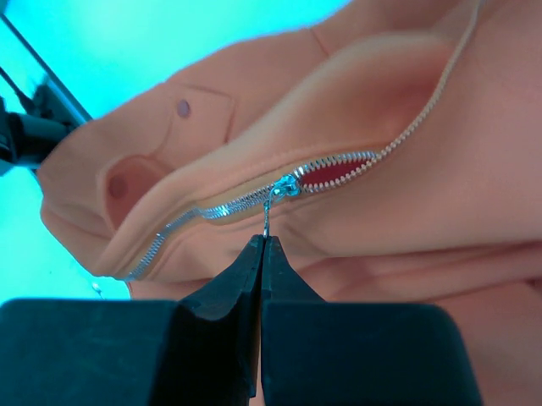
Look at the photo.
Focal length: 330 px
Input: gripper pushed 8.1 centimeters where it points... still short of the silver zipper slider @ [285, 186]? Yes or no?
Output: no
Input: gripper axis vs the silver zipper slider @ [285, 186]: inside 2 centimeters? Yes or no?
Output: yes
